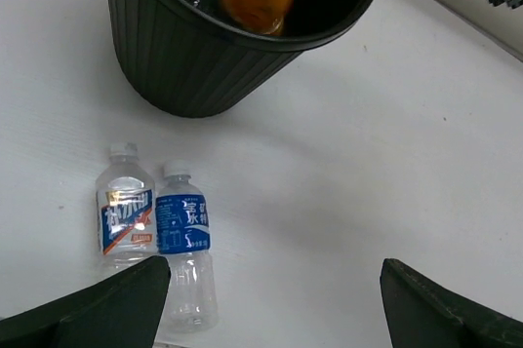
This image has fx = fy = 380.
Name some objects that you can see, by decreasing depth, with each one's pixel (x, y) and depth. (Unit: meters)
- clear plastic bottle: [183, 235], 0.447 m
- clear plastic bottle: [125, 191], 0.421 m

